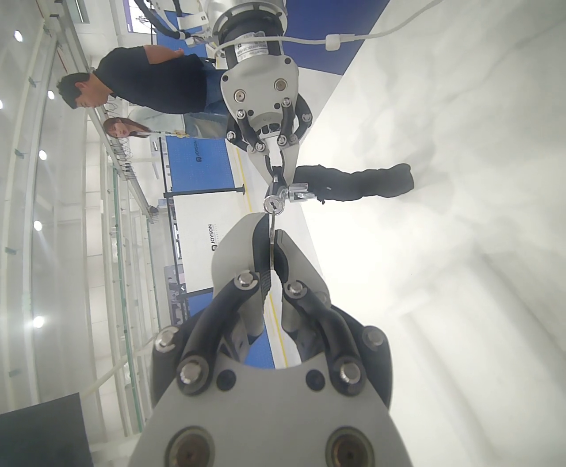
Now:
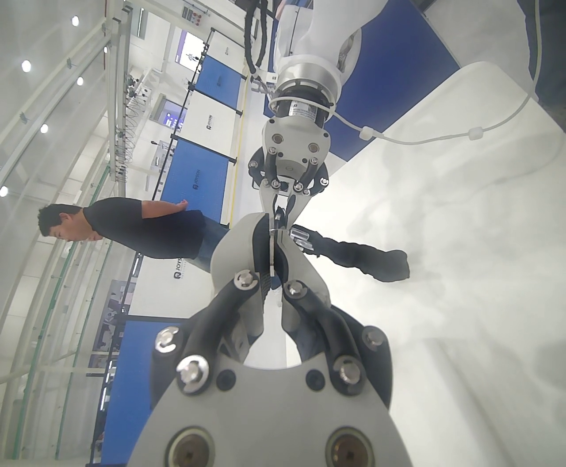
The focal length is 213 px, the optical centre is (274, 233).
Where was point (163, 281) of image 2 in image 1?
[204, 255]
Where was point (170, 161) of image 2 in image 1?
[166, 141]
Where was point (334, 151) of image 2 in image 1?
[320, 68]
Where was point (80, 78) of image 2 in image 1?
[50, 92]
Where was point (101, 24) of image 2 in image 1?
[42, 28]
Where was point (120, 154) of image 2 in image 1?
[119, 152]
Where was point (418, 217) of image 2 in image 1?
[431, 119]
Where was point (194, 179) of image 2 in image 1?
[194, 152]
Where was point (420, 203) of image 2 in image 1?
[430, 100]
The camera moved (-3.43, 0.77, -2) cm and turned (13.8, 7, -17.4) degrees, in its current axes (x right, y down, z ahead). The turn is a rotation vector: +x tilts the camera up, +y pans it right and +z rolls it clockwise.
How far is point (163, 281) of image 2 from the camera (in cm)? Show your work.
Match in image 1: (204, 255)
Lens distortion: small
With the camera's turn undone = (204, 255) rotated by (-13.8, -7, 17.4) degrees = (158, 282)
Parallax in x = 158 - 163 = -5 px, too small to triangulate
Estimated depth ≈ 273.0 cm
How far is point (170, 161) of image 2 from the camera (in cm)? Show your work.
Match in image 1: (166, 141)
Lens distortion: small
With the camera's turn undone = (166, 141) rotated by (-13.8, -7, 17.4) degrees = (168, 163)
Parallax in x = 168 - 170 = -2 px, too small to triangulate
Estimated depth ≈ 336.2 cm
